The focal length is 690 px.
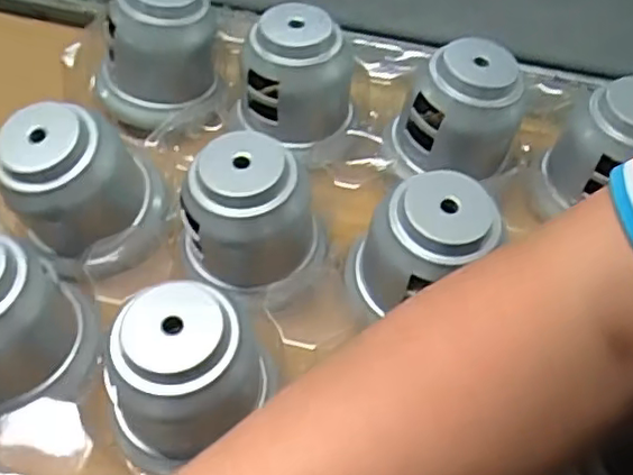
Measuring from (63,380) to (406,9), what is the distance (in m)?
0.582

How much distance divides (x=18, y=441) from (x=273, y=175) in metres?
0.189

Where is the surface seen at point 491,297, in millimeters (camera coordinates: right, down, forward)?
(57, 20, 227)

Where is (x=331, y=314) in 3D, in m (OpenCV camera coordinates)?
(0.009, 0.043, 0.389)

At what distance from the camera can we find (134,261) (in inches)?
17.18

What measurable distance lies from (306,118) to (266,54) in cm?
5.2

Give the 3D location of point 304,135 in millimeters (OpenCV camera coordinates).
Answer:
(-8, -71, 483)

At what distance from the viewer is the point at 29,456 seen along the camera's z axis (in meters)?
0.358

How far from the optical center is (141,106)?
49.2cm

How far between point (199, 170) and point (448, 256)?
0.142 meters

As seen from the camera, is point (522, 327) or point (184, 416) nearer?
point (522, 327)

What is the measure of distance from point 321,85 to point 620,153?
191 mm

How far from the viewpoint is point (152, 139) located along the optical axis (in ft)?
1.587

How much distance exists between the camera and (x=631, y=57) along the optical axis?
70.6 centimetres

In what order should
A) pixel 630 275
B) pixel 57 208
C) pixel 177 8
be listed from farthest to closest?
pixel 177 8, pixel 57 208, pixel 630 275

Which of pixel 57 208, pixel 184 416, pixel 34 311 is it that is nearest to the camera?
pixel 184 416

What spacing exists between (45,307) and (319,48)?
0.226 metres

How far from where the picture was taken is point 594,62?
27.68 inches

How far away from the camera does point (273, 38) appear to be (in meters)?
0.446

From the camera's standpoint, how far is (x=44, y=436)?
0.357 meters

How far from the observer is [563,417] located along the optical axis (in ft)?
0.721

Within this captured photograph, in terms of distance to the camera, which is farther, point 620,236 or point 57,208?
point 57,208

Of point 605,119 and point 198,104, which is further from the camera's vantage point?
point 198,104
